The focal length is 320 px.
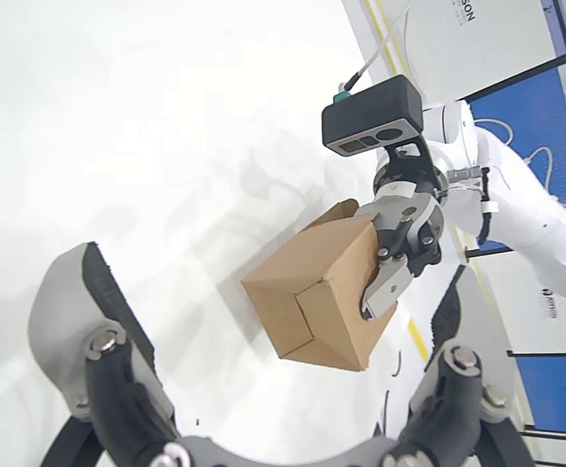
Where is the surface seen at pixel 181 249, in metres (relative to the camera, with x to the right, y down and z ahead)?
(-0.080, 0.013, 0.256)

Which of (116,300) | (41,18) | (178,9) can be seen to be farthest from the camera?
(178,9)

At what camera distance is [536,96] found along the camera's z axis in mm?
2299

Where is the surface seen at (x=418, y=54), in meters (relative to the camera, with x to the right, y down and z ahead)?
(1.099, -1.459, 2.632)

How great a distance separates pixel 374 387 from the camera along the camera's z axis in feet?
1.473

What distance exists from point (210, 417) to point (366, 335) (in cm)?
13.7

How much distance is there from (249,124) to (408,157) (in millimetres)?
165

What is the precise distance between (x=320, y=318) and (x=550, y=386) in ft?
13.788

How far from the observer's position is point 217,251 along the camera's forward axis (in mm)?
282

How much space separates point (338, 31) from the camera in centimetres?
56.9

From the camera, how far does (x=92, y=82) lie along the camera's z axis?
228 mm

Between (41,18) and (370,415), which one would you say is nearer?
(41,18)

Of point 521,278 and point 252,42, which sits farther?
point 521,278

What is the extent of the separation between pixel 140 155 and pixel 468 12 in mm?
2978

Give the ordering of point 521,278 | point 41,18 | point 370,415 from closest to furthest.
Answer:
1. point 41,18
2. point 370,415
3. point 521,278

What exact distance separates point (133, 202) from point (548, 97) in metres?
3.040

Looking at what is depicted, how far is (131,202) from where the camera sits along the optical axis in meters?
0.233

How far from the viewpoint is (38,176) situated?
19.1 centimetres

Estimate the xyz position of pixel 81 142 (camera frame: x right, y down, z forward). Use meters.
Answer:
(-0.133, -0.060, 0.215)

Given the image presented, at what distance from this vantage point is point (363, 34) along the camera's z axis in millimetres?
2412

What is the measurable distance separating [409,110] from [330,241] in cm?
10.4

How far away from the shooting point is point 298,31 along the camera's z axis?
0.462 m

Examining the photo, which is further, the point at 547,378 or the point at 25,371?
the point at 547,378
